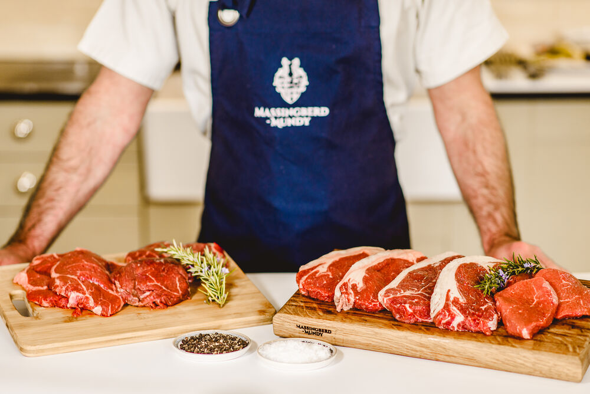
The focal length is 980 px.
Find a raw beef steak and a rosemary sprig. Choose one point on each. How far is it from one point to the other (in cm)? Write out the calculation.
Raw beef steak: at (157, 254), depth ≈ 153.0 cm
Rosemary sprig: at (203, 270), depth ≈ 142.6 cm
Gap in the image plane ≈ 8.4 cm
Depth gap = 153.0 - 142.6 = 10.4 cm
Straight-line distance = √(gap in the image plane² + depth gap²) = √(8.4² + 10.4²) = 13.4 cm
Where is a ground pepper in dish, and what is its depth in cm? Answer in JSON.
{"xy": [212, 343], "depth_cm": 125.7}
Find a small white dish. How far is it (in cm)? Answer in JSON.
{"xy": [298, 364], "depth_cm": 120.6}
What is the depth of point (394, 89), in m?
1.885
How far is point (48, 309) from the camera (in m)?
1.368
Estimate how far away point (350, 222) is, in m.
1.820
